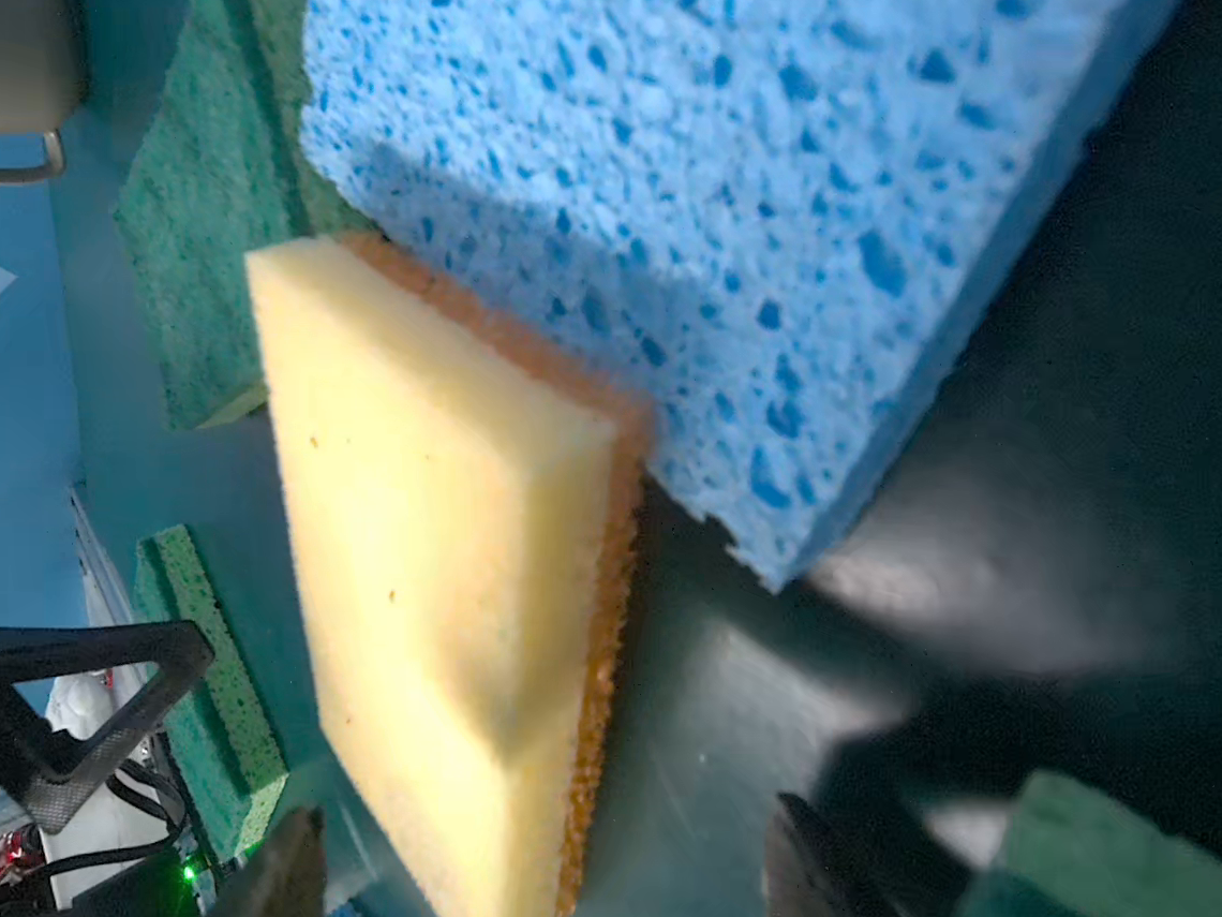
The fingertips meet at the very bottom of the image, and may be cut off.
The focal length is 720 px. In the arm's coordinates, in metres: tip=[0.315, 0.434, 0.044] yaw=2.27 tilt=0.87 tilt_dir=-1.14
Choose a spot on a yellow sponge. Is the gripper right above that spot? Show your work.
Yellow sponge: pixel (451, 593)
Where the gripper would land: (668, 759)
Offset right in the image ≈ -0.013 m
Offset up in the image ≈ 0.032 m
Image right, in the arm's axes = (cos(yaw), sin(yaw)) = (cos(2.27), sin(2.27)) = (-0.644, 0.765)
Image up, in the arm's axes = (-sin(yaw), cos(yaw)) = (-0.765, -0.644)
Move = offset right * image right + offset up * image up = -0.013 * (-0.644, 0.765) + 0.032 * (-0.765, -0.644) = (-0.016, -0.031) m
Goal = tip + move = (0.315, 0.434) + (-0.016, -0.031) = (0.299, 0.403) m
Distance to move = sqrt((-0.016)^2 + (-0.031)^2) = 0.035 m
Lined up (within 0.02 m)? 0.035 >= 0.02, so no
